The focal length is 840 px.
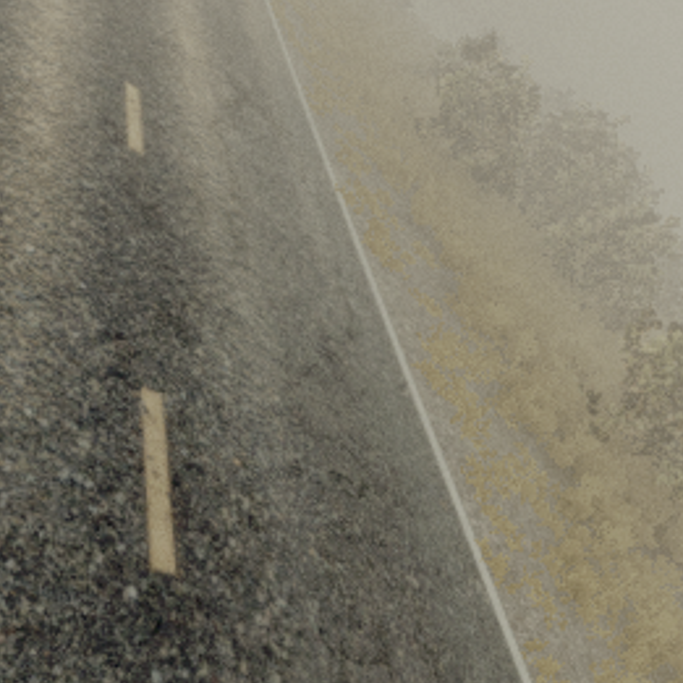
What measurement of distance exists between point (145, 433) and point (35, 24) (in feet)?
21.4

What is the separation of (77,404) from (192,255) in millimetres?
3095

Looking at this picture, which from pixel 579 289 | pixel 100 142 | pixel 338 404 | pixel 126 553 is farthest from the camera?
pixel 579 289

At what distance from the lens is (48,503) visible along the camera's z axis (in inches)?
208

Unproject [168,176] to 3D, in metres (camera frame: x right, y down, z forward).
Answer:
(-1.86, -1.77, 9.99)

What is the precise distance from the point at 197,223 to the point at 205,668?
221 inches

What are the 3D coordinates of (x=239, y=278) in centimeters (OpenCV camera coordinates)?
(-102, -61, 923)

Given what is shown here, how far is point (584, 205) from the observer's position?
2258 cm

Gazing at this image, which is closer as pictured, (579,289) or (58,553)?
(58,553)

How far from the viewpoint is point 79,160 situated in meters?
8.93

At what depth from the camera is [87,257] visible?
7.68 metres

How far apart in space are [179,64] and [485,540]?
857cm

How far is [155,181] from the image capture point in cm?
966

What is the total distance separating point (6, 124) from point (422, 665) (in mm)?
6257

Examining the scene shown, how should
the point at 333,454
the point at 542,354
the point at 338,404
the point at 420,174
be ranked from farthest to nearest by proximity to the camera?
the point at 420,174 > the point at 542,354 > the point at 338,404 > the point at 333,454

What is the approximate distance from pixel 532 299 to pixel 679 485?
583 centimetres

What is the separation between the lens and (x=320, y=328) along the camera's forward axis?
9.68 m

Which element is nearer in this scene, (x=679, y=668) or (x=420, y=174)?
(x=679, y=668)

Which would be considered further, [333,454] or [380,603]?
[333,454]

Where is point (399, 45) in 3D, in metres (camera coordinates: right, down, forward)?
(2.15, -9.81, 29.74)

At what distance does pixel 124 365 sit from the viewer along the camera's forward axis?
22.4ft

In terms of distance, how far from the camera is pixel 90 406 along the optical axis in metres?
6.20

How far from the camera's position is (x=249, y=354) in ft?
26.8
